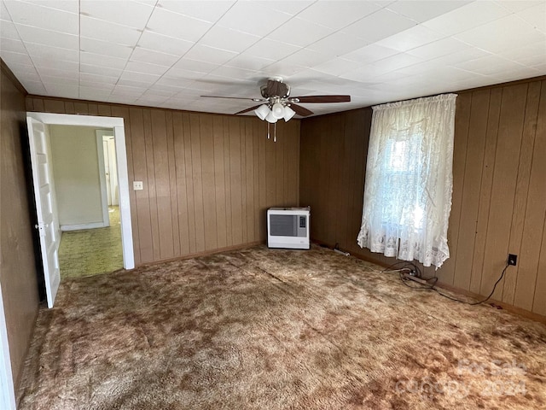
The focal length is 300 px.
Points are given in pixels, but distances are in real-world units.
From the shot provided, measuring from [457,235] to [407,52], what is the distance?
2209 millimetres

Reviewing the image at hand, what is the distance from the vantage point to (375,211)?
159 inches

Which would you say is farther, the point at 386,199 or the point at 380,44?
the point at 386,199

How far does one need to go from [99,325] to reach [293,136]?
161 inches

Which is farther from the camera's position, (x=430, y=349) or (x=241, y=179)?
(x=241, y=179)

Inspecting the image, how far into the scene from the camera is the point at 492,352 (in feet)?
7.70

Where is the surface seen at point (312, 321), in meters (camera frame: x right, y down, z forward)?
(0.37, 1.08, 2.80)

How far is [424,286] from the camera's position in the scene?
141 inches

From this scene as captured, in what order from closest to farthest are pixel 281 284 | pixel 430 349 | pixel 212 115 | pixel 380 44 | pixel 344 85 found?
pixel 380 44, pixel 430 349, pixel 344 85, pixel 281 284, pixel 212 115

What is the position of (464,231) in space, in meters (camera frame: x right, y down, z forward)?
(2.09, 0.29, 3.31)

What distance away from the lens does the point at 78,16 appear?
1.56 m

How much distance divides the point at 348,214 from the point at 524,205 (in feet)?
7.16

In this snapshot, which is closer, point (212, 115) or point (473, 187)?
point (473, 187)

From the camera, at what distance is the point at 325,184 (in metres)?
5.05

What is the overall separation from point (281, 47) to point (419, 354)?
244 cm

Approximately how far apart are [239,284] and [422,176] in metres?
2.50

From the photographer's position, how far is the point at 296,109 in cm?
293

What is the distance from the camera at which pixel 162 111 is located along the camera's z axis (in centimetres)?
419

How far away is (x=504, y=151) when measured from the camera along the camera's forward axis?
2955 mm

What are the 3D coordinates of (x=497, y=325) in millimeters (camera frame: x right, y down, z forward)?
(2022, 1086, 2725)

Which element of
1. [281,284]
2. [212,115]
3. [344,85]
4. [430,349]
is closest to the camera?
[430,349]

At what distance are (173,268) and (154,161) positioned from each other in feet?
4.94

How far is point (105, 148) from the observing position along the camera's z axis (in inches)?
344
